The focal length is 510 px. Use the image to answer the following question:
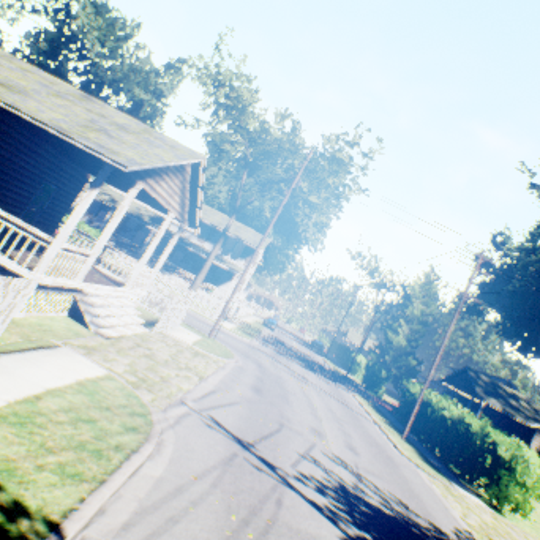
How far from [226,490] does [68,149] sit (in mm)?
12210

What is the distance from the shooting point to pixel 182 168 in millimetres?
18738

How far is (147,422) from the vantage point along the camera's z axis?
1068 centimetres

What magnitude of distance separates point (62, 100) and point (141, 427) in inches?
436

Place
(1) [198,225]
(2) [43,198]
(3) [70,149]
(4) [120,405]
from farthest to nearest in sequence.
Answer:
(1) [198,225]
(2) [43,198]
(3) [70,149]
(4) [120,405]

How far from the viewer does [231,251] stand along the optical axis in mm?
59622

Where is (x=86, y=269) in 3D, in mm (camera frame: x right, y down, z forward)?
(-5394, -152, 15835)

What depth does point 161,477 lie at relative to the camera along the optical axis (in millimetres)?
8932

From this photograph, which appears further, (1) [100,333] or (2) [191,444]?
(1) [100,333]

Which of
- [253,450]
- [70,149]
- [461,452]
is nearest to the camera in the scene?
[253,450]

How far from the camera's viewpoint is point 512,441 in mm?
22869

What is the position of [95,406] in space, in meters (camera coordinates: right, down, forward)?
(-3.11, 2.38, 10.07)

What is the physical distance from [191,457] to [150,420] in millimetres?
1128

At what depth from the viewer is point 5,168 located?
1803 cm

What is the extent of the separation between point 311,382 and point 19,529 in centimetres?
2935

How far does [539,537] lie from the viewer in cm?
2186

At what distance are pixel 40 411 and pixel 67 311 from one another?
8.31 metres

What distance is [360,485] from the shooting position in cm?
1491

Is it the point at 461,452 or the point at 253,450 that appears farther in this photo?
the point at 461,452

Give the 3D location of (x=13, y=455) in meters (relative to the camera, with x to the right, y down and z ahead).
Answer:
(-3.12, 2.21, 7.03)

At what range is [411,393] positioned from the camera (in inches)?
1554

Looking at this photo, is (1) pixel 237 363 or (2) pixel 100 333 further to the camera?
(1) pixel 237 363

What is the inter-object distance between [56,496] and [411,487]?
1451cm
